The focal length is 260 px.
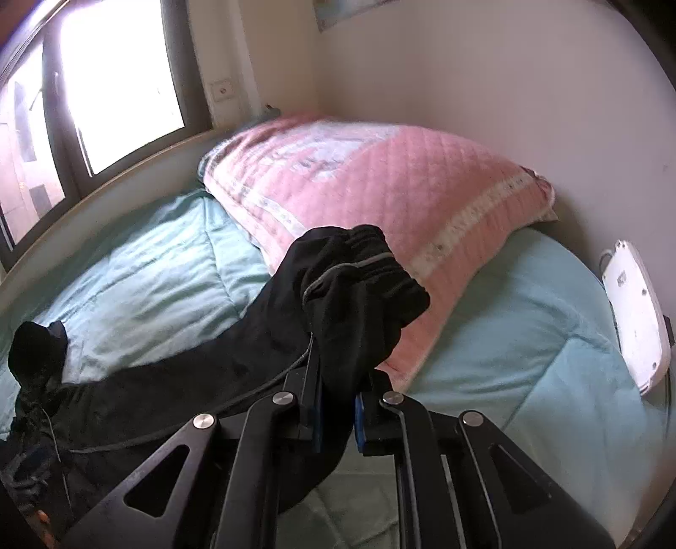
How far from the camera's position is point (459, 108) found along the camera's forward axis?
0.405 metres

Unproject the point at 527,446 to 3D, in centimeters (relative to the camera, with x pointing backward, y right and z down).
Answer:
(-13.2, 14.6, 12.5)

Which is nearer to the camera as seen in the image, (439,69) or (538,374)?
(538,374)

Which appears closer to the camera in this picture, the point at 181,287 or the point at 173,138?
the point at 181,287

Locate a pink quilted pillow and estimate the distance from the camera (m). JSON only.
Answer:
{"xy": [380, 186], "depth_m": 0.290}

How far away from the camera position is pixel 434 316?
23.5cm

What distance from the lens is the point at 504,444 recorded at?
50mm

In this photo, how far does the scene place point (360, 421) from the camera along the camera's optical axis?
0.071 metres

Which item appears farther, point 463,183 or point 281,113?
point 281,113

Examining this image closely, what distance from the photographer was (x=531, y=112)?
0.280 meters

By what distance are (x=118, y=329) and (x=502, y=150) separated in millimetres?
828

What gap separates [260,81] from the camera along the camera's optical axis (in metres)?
0.638

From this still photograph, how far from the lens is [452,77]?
36.8 centimetres

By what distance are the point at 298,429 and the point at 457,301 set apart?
0.764ft

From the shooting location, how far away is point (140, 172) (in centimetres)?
67.5

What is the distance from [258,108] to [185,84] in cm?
44.1

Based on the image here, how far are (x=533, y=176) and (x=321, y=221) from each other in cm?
34.4

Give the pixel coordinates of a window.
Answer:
(106, 85)

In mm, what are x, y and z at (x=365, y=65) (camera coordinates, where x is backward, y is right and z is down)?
(-521, 76, -579)
